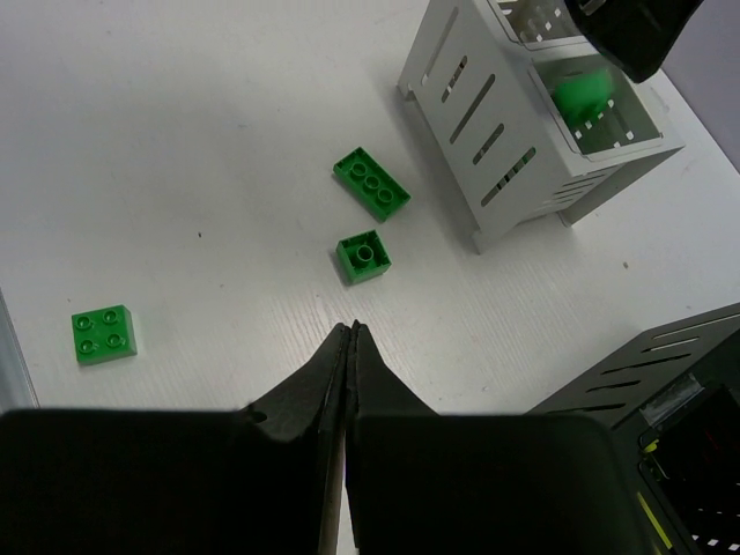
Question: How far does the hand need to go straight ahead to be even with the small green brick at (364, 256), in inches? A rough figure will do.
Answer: 7 in forward.

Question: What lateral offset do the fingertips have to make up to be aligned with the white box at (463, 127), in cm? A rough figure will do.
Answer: 8 cm right.

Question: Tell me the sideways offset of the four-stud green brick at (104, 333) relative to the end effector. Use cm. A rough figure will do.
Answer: For the four-stud green brick at (104, 333): 17 cm left.

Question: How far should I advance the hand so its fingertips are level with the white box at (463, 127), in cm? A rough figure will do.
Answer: 25 cm ahead.

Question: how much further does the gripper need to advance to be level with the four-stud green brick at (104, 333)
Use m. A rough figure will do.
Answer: Around 0.08 m to go.

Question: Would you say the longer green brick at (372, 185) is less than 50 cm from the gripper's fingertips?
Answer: yes

